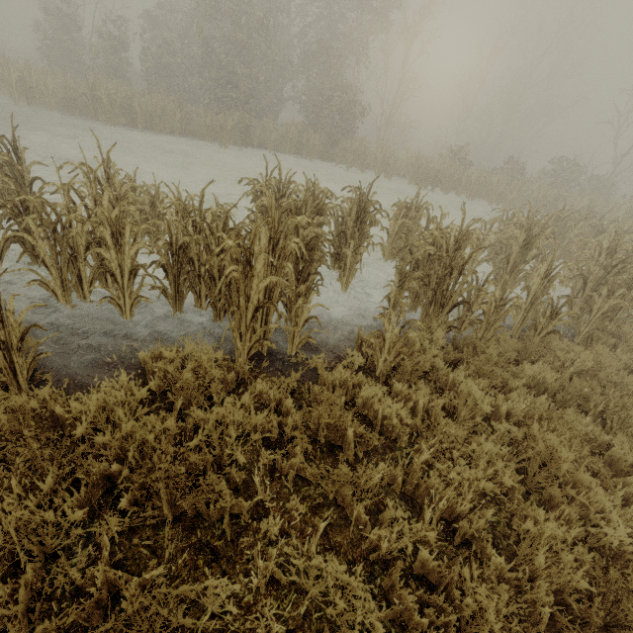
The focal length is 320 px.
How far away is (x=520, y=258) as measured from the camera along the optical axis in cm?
677

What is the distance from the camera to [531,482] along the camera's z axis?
3357 millimetres

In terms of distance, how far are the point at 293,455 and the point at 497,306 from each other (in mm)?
3689

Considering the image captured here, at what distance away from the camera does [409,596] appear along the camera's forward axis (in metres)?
2.10

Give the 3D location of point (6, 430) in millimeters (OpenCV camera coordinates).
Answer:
(-2505, 923, 2557)

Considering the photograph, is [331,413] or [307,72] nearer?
[331,413]

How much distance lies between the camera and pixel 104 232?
3.64 meters

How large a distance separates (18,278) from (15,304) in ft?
2.55

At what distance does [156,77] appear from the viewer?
21.1m

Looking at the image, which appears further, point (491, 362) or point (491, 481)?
point (491, 362)

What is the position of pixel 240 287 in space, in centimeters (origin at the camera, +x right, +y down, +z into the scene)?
(-77, -30, 321)

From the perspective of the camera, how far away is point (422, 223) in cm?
1280

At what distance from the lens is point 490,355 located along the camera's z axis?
4438 millimetres

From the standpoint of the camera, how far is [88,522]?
2369 mm

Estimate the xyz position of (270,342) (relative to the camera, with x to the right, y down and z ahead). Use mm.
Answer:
(-528, 301, 3631)

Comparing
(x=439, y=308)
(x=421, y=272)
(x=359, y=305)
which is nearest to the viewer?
(x=439, y=308)

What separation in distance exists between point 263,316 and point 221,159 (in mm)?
14137

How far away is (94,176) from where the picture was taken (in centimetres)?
406

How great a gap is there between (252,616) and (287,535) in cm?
60

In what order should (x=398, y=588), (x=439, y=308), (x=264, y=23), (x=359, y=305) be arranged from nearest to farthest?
(x=398, y=588) → (x=439, y=308) → (x=359, y=305) → (x=264, y=23)

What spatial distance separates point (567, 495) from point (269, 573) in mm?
3200

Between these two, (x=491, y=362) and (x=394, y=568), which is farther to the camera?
(x=491, y=362)

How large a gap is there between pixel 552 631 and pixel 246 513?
241 cm
